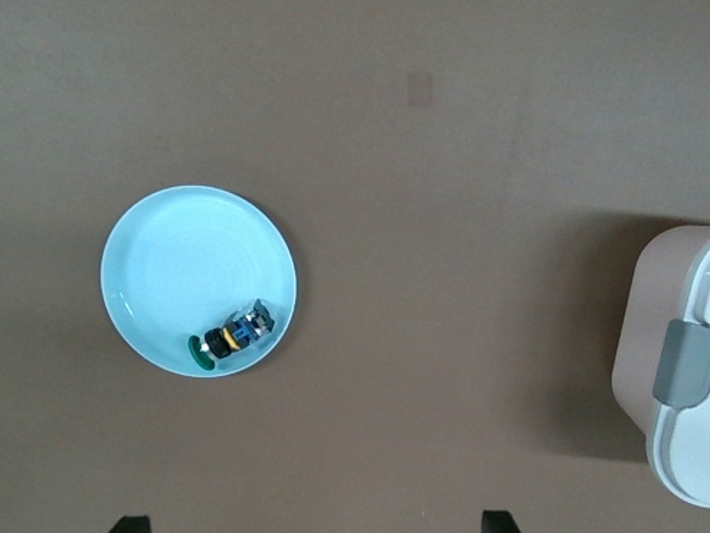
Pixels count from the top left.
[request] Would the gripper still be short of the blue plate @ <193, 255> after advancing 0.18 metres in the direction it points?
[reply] Yes.
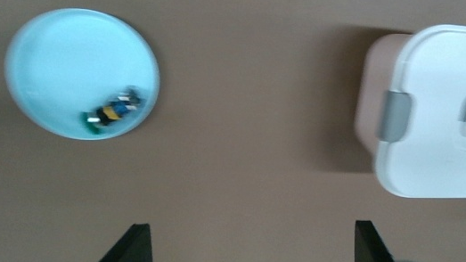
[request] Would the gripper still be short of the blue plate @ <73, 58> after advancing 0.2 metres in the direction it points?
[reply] Yes.
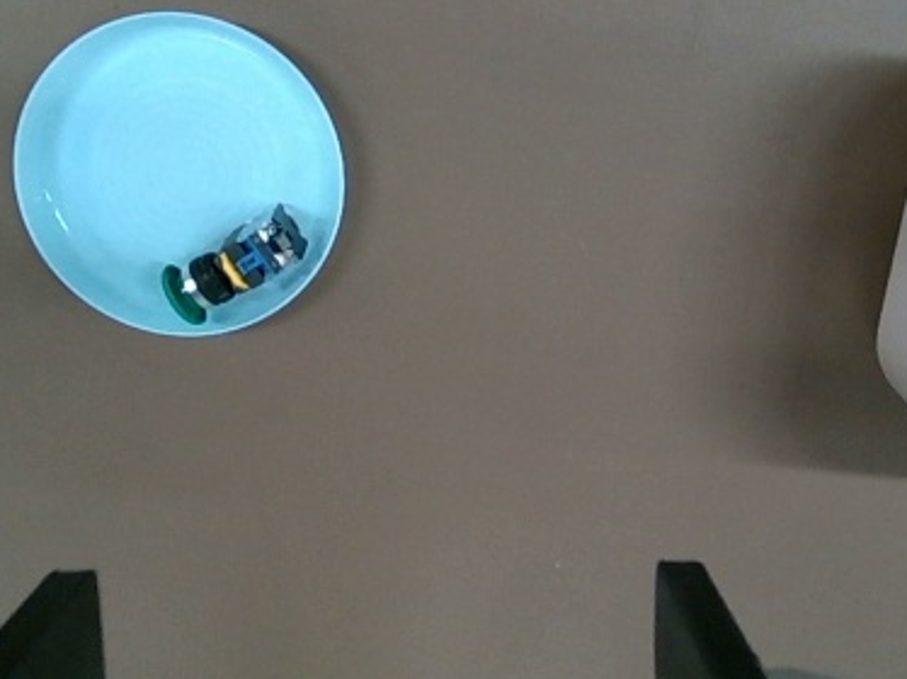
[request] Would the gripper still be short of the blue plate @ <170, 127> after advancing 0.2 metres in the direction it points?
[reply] Yes.
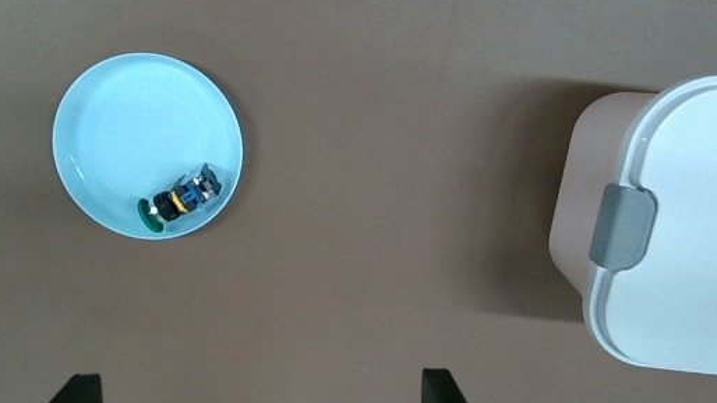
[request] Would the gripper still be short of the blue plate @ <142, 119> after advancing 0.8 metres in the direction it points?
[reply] No.
